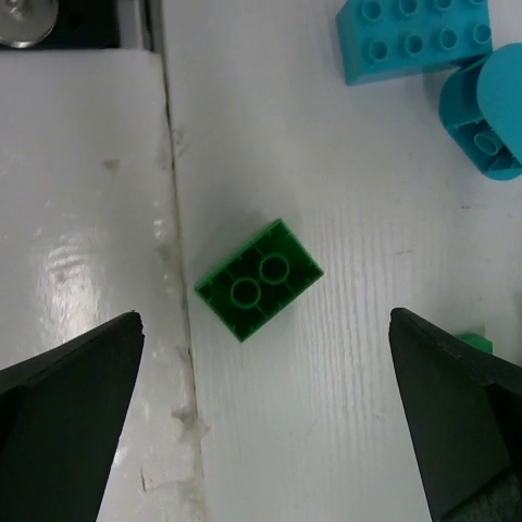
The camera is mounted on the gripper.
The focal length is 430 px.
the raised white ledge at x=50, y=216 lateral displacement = Left: 9.4 cm
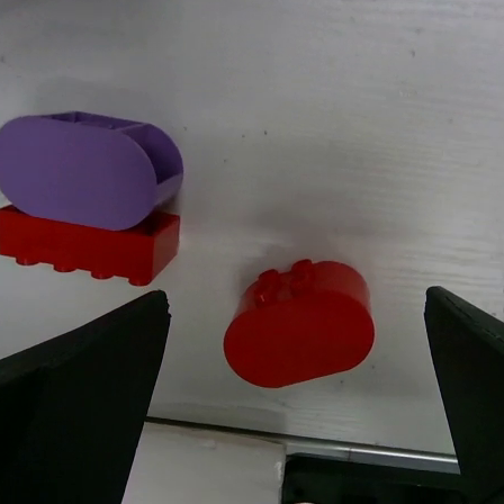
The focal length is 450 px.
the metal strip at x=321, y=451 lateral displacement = Right: 1.0 cm
